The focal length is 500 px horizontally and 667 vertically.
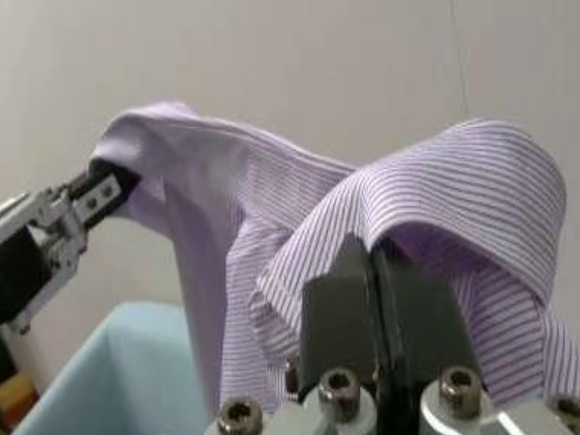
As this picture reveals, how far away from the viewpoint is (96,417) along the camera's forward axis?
1447mm

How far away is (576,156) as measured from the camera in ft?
1.602

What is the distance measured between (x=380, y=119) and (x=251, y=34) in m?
0.256

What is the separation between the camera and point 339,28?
0.671 m

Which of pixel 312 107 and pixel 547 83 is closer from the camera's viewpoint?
pixel 547 83

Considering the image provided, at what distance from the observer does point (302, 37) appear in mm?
720

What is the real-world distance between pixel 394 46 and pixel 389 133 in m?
0.081

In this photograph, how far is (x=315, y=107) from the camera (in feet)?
2.393

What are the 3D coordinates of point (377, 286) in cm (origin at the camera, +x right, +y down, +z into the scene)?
(2.3, 1.3, 12.7)

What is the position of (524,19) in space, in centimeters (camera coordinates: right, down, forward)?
(23.7, -15.0, 50.1)

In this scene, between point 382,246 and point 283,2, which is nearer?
point 382,246

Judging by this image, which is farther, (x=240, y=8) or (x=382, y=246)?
(x=240, y=8)

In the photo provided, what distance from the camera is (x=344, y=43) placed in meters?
0.669

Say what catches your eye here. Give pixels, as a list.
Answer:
- fabric [446,191]

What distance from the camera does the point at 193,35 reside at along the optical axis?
2.967 feet

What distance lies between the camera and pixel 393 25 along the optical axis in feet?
2.004

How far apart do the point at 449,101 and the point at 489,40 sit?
67 mm
